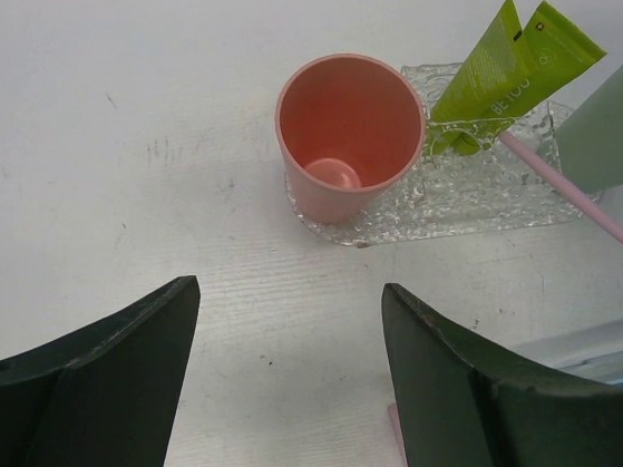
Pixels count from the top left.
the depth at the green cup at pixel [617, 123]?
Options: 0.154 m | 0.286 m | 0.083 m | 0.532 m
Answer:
0.286 m
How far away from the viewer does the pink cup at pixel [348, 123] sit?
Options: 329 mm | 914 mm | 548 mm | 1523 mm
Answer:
329 mm
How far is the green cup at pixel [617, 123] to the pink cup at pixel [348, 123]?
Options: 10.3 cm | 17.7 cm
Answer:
17.7 cm
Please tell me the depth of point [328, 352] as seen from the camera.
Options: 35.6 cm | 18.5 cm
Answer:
35.6 cm
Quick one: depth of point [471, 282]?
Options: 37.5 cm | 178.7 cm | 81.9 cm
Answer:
37.5 cm
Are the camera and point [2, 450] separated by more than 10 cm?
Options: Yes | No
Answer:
No
